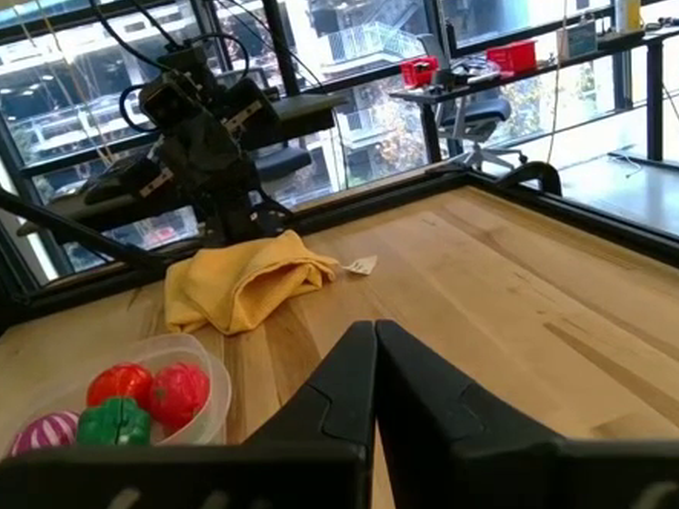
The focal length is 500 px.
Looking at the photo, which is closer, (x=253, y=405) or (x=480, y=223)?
(x=253, y=405)

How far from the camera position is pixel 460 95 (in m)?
2.337

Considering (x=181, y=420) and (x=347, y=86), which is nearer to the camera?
(x=181, y=420)

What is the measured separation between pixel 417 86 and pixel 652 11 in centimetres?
228.6

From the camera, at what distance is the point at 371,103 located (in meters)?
3.474

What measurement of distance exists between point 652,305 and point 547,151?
3.402m

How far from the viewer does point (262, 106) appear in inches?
21.94

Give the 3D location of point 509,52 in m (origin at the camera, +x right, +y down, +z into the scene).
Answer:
(0.836, -0.992, 2.461)

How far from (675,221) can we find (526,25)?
191.5 cm

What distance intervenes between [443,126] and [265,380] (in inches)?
119.73

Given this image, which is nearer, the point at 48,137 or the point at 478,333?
the point at 478,333

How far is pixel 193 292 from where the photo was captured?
0.587 metres

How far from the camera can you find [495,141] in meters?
3.520

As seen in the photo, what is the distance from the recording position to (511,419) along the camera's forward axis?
6.4cm

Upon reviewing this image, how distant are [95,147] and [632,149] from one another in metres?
3.636

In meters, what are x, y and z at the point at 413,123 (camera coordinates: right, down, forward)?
(0.520, -0.927, 3.544)

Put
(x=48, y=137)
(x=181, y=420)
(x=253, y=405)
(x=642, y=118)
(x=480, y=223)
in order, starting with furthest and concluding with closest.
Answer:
(x=642, y=118) → (x=48, y=137) → (x=480, y=223) → (x=253, y=405) → (x=181, y=420)

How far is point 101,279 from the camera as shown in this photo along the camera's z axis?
2.461 feet

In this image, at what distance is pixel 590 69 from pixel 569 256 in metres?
3.615

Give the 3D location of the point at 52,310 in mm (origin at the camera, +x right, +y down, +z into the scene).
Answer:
(-416, 81, 713)

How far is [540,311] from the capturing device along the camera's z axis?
1.424 ft

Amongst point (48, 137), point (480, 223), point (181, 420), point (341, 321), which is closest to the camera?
point (181, 420)

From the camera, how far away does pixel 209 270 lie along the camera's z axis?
24.31 inches
